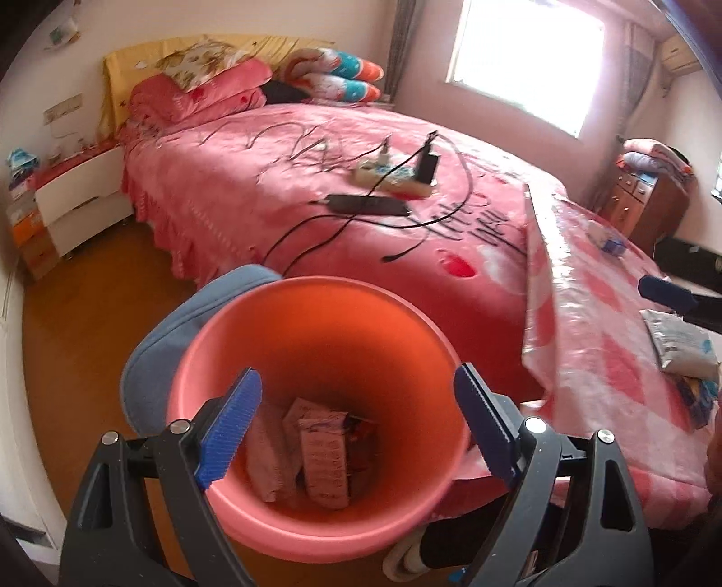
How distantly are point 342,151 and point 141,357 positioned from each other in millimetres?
688

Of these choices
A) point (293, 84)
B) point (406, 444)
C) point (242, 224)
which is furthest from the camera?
point (293, 84)

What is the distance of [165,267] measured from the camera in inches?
35.10

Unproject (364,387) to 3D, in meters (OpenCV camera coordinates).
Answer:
(0.009, 0.111, 0.322)

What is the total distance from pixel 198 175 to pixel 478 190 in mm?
683

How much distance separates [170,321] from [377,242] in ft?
0.87

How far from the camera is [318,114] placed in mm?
1147

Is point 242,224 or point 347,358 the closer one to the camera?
point 347,358

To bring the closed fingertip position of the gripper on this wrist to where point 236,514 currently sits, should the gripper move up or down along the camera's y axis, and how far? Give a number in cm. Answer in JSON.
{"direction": "down", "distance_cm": 8.5}

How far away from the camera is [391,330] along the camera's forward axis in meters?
0.25

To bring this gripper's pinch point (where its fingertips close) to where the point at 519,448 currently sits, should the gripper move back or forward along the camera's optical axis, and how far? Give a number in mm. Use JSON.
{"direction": "back", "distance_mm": 69}

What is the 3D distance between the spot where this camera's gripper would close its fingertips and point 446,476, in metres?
0.10

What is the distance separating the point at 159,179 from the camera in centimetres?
62.2

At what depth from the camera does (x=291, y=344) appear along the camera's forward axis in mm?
273

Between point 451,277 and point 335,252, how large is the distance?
151mm

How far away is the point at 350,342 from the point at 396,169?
1.425 feet

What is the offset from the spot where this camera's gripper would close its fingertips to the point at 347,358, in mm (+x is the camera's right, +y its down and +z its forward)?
(-10, 34, 167)

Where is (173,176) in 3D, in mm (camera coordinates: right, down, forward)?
(-493, -320, 577)

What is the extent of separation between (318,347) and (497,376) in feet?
0.65

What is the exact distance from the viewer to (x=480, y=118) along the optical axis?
6.843 feet

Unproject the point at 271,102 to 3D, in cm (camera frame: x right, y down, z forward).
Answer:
(-50.8, -115.2, 130.6)

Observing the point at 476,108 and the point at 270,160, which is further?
the point at 476,108

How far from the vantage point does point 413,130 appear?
113.2cm

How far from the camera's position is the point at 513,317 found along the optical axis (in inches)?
11.11

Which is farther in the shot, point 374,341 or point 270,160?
point 270,160

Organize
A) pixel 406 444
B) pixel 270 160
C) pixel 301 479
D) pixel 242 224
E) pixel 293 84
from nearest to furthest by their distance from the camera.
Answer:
pixel 406 444, pixel 301 479, pixel 242 224, pixel 270 160, pixel 293 84

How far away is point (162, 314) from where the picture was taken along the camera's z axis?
747 mm
